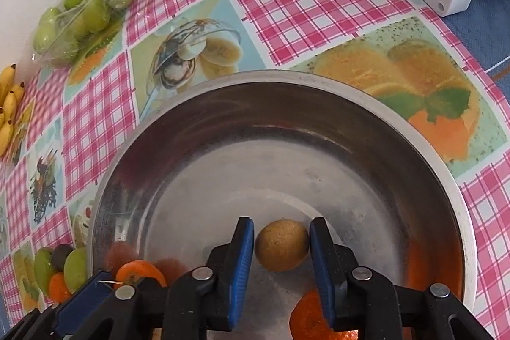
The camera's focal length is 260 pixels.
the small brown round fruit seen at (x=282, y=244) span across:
1.1 in
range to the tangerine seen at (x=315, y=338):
3.8 in
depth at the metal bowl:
6.3 in
